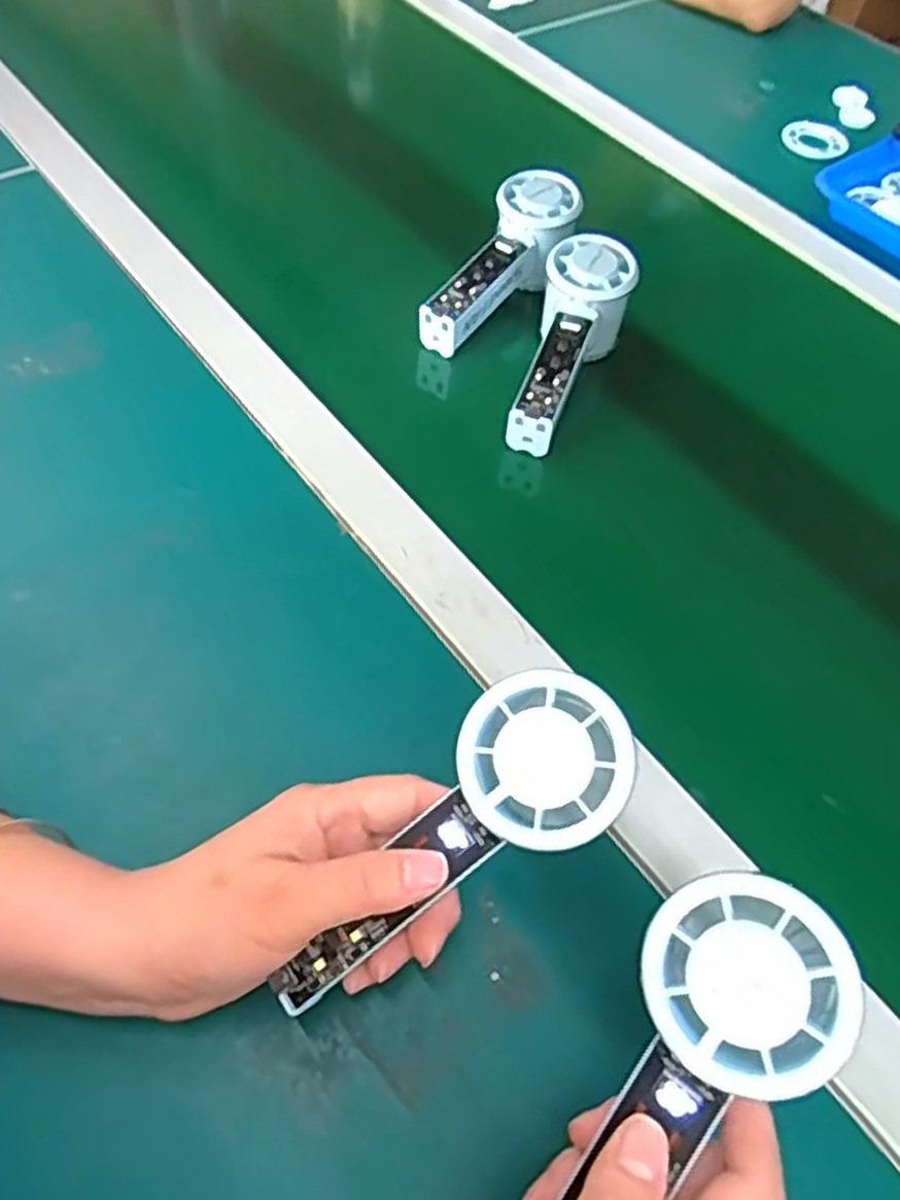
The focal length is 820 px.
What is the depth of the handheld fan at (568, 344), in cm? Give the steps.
Edges: (604, 235), (530, 457)
True size: about 14.9 cm
Apparent size = sqrt((604 - 530)^2 + (457 - 235)^2) = 234 px
Distance from the camera = focal length * true size / apparent size = 820 * 14.9 / 234 = 52.2 cm
